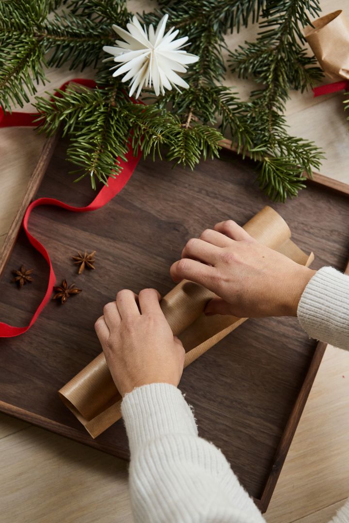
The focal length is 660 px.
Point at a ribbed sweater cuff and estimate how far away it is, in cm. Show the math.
Position in the image: (156, 413)
Edges: (123, 417), (191, 410)
Span in pixels = sqrt((191 - 123)**2 + (417 - 410)**2) = 68 px
Actual span ~ 7.9 cm
Distance from the camera = focal length * actual span / span in pixels = 660 * 7.9 / 68 = 76.7 cm
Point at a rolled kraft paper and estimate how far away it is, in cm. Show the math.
Position in the image: (182, 321)
Edges: (77, 416), (289, 229)
Span in pixels = sqrt((289 - 77)**2 + (416 - 229)**2) = 283 px
Actual span ~ 37.5 cm
Distance from the camera = focal length * actual span / span in pixels = 660 * 37.5 / 283 = 87.5 cm
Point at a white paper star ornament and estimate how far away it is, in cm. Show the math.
Position in the image: (150, 56)
Edges: (104, 46), (185, 70)
Span in pixels = sqrt((185 - 104)**2 + (70 - 46)**2) = 84 px
Actual span ~ 11.1 cm
Distance from the camera = focal length * actual span / span in pixels = 660 * 11.1 / 84 = 87.2 cm
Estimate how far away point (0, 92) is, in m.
0.89
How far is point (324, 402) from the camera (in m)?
1.00
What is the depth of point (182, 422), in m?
0.76
